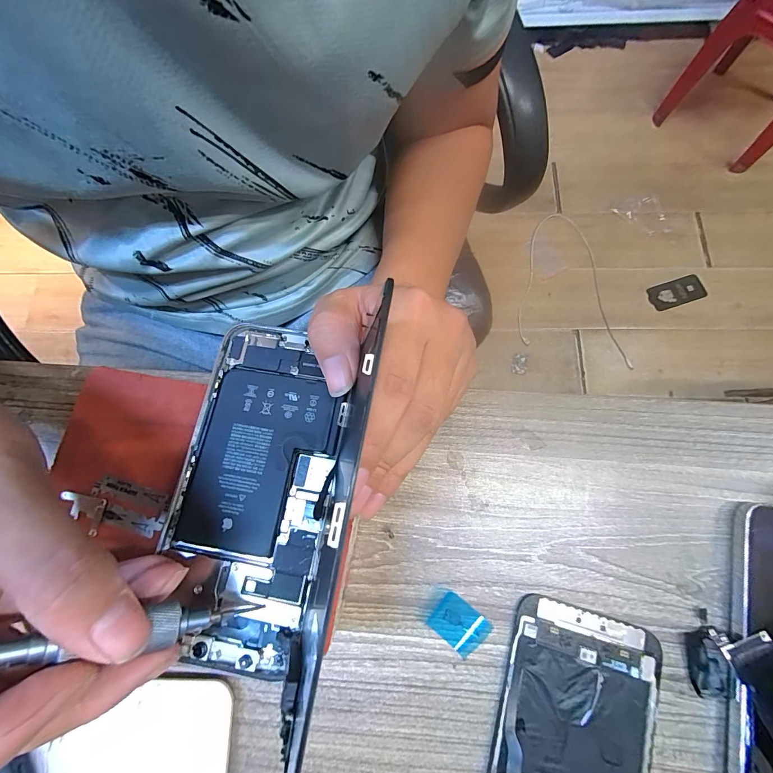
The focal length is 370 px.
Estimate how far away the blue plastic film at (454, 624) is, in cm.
20.2
